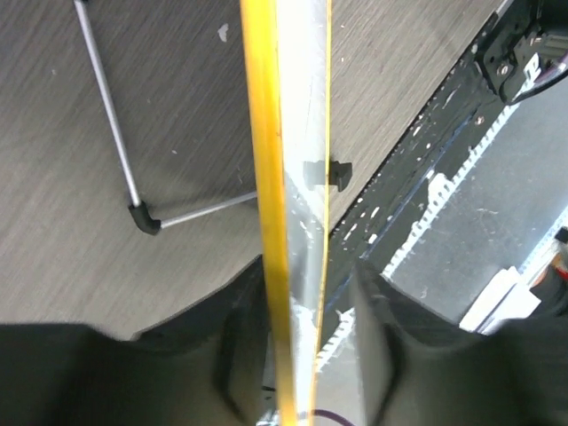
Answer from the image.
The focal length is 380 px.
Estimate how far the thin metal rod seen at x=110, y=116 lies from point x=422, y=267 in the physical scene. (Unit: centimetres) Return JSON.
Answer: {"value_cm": 40.0}
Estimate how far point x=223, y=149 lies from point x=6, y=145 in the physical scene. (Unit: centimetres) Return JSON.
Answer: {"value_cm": 12.3}
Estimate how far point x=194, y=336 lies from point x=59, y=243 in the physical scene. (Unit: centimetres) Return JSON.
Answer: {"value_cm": 22.4}
